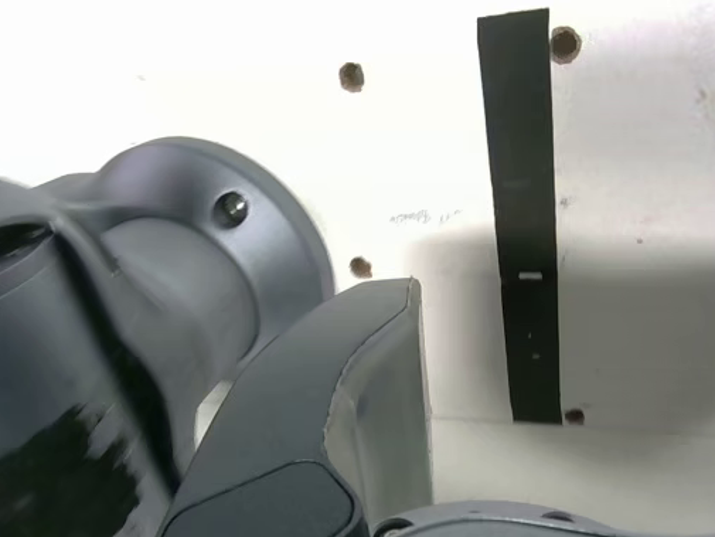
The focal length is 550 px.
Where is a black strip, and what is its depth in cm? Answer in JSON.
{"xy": [513, 43], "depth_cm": 15.6}
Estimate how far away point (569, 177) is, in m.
0.172
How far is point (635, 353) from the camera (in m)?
0.200
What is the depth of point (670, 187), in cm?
16.6
